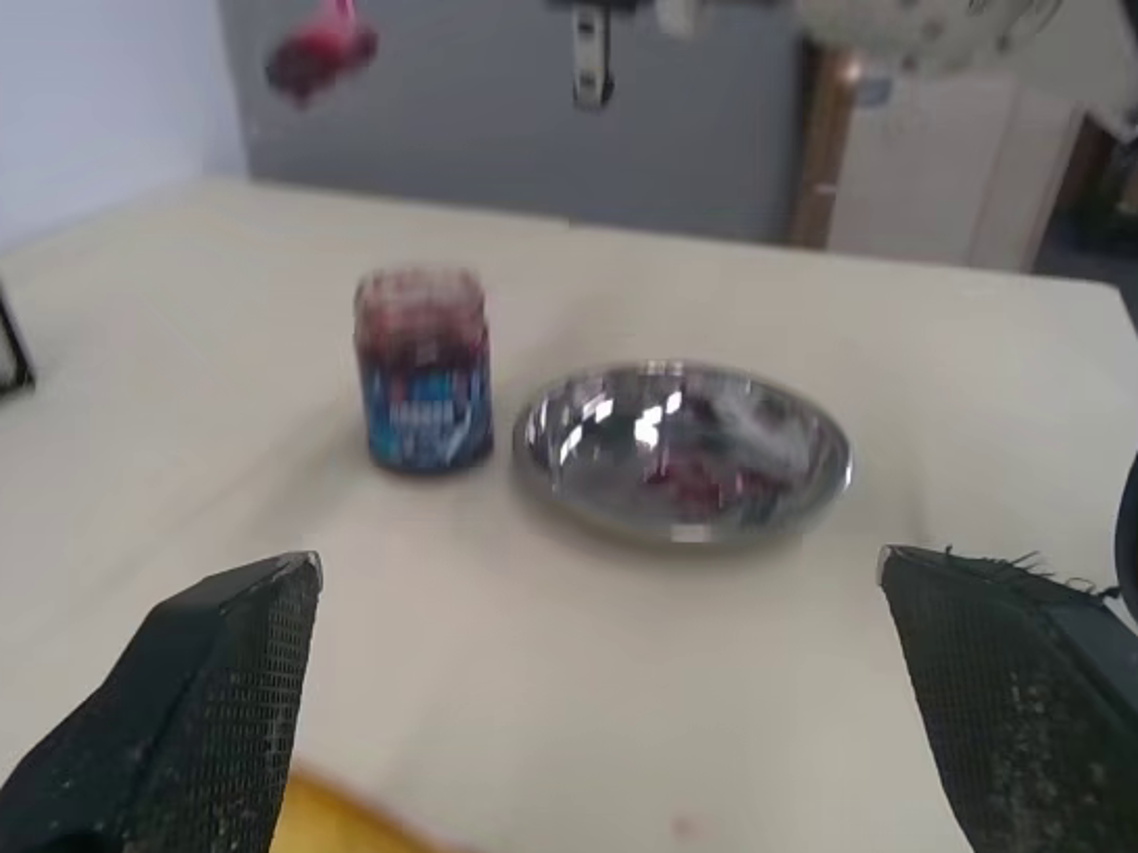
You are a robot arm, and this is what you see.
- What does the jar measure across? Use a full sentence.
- The width of the jar is 54 millimeters.
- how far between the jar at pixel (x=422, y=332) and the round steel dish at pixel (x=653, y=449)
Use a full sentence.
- As the crow flies, the jar at pixel (x=422, y=332) to the round steel dish at pixel (x=653, y=449) is 116 millimeters.
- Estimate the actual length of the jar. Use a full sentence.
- A ruler laid along the jar would read about 86 millimeters.
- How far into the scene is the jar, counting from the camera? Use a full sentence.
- The jar sits 327 millimeters from the camera.
